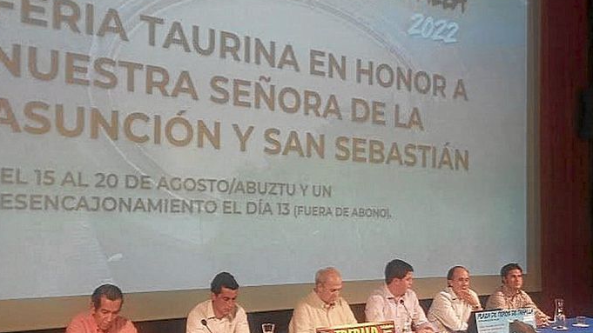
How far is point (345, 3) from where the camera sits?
451 centimetres

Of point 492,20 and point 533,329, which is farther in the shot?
point 492,20

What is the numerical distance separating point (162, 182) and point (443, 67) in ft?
6.37

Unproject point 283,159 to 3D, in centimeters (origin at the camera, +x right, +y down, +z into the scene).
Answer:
(-6, -3, 423)

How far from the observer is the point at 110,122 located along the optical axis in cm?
366

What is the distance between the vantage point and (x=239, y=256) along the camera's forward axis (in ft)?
13.4

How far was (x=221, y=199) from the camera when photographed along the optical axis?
4.01 metres

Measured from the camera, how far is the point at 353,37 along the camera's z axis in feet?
14.9

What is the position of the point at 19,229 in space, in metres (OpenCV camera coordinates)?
(-1.09, 0.25, 3.42)

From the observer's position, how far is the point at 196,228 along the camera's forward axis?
394 centimetres

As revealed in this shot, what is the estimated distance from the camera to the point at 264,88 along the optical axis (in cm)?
417

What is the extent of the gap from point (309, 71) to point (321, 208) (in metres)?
0.68

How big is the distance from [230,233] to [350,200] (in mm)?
759

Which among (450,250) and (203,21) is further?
(450,250)

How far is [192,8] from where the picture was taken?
392cm

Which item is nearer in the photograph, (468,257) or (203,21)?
(203,21)

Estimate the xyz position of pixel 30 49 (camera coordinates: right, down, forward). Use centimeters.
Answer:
(-105, -46, 344)

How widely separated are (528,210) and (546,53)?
1.04 metres

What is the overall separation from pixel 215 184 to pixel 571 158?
9.45 feet

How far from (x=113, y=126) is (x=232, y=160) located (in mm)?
619

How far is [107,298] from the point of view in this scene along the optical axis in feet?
9.98
